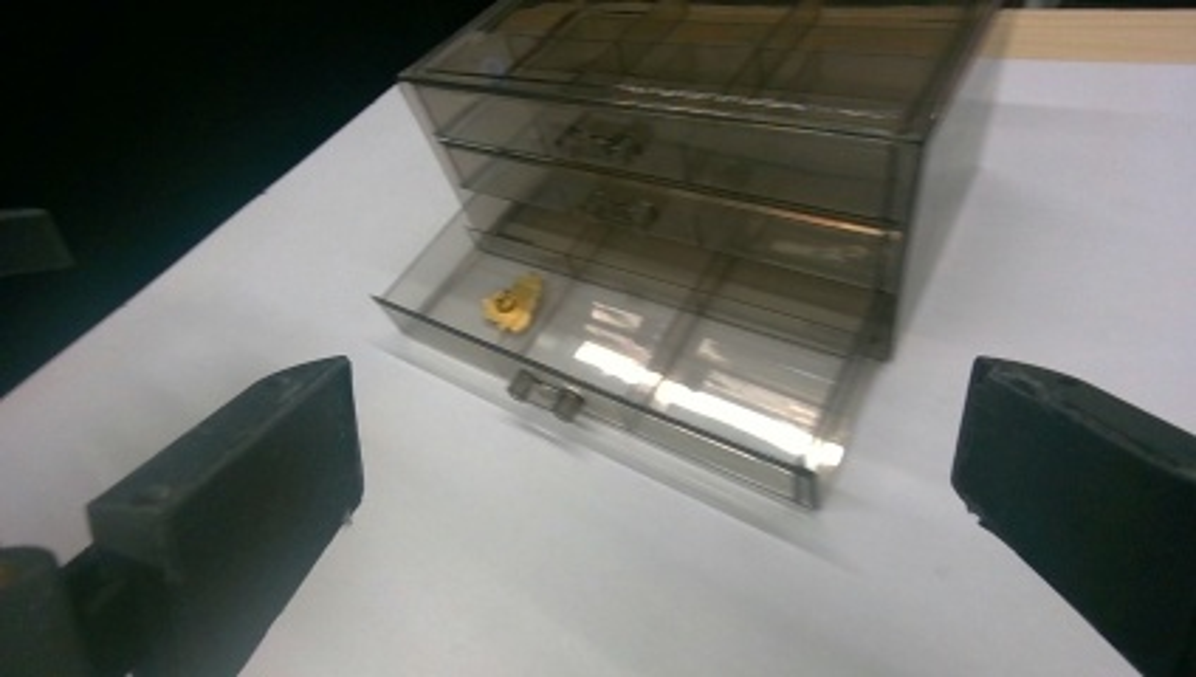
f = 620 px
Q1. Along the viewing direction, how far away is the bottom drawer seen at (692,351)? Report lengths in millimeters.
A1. 271 millimeters

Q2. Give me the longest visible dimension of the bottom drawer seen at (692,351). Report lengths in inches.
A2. 8.8 inches

